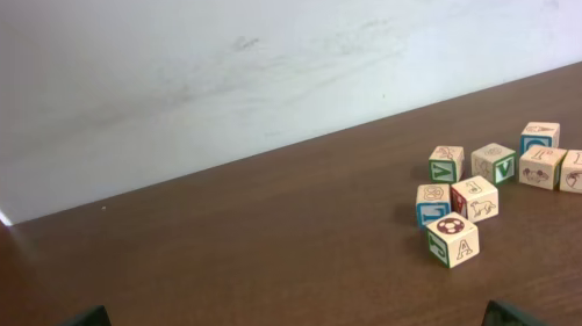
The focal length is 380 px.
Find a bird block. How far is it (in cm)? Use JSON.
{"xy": [452, 231], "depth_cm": 30.9}
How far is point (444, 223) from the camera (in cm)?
32.0
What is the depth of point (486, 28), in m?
0.562
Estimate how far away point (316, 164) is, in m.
0.550
